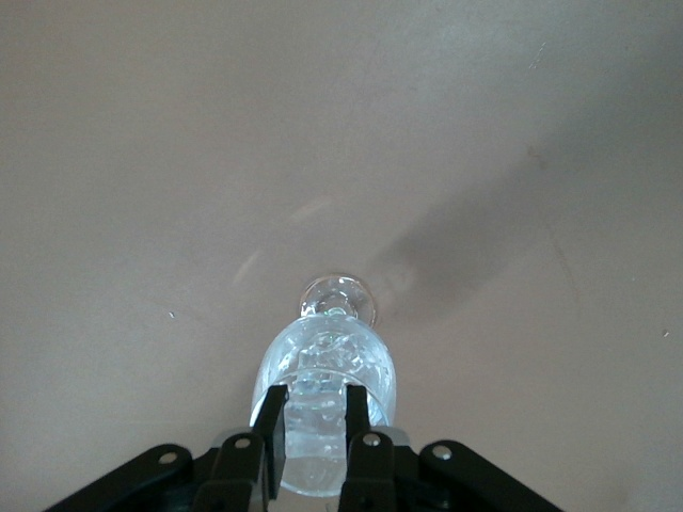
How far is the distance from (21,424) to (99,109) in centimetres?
31.3

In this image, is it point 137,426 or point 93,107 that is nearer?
point 93,107

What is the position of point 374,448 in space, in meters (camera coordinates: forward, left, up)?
(0.113, -0.008, -0.052)

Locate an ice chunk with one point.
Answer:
[315,414]

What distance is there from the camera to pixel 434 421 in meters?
0.391

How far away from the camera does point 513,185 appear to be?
35.5 centimetres

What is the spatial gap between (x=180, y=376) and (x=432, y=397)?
0.239 metres

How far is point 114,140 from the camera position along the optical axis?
358mm

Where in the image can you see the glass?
(326,385)

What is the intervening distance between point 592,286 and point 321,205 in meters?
0.252

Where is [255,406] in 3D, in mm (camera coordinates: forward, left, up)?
(162, 35, -59)

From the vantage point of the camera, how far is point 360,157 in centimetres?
35.5

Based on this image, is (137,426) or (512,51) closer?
(512,51)

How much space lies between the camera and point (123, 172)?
0.362m

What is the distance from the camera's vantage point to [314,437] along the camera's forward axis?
6.16 inches

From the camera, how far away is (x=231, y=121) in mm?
353

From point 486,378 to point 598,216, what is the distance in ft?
0.575

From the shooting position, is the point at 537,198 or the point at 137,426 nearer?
the point at 537,198

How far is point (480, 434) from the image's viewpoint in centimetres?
39.1
